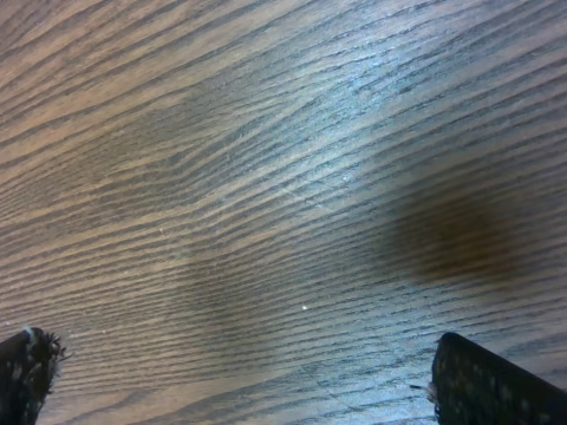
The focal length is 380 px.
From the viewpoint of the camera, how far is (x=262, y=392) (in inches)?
5.94

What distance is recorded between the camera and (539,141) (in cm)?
11.3

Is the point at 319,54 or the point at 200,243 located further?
the point at 200,243

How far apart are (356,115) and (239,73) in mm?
43

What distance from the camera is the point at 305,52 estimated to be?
0.126 metres

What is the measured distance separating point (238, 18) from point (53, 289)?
0.480 ft

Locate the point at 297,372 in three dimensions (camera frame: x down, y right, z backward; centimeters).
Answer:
(6.0, 0.5, -14.5)

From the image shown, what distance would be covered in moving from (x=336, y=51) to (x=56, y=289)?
0.160m

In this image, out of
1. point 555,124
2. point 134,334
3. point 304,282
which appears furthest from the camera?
point 134,334

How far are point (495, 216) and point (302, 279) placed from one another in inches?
2.50

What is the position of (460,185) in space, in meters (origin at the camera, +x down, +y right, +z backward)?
(-0.008, 0.053, -0.120)

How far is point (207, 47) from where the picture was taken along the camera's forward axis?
0.439ft

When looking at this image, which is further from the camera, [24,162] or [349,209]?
[24,162]

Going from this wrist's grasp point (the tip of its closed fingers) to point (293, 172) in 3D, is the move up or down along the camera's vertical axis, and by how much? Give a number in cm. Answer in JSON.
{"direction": "up", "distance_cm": 4.8}

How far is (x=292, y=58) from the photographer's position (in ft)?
0.416

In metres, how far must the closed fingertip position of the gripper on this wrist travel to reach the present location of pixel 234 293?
0.054

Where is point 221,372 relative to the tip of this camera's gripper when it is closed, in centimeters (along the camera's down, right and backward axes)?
(3.1, -1.7, -6.0)

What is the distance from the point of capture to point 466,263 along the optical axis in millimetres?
123

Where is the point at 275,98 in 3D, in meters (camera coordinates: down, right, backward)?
(-0.039, -0.003, -0.130)

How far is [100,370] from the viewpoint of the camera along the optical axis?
0.567 feet

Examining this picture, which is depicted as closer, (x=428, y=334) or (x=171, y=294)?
(x=428, y=334)

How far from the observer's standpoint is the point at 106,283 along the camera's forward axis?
6.44 inches

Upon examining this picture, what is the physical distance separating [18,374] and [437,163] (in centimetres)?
12.2

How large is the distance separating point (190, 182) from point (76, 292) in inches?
3.20

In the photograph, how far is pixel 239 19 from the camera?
0.129 meters

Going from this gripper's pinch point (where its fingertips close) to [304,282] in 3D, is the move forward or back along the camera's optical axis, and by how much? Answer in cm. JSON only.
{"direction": "forward", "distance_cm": 4.4}

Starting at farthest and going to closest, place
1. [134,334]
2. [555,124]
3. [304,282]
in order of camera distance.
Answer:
1. [134,334]
2. [304,282]
3. [555,124]
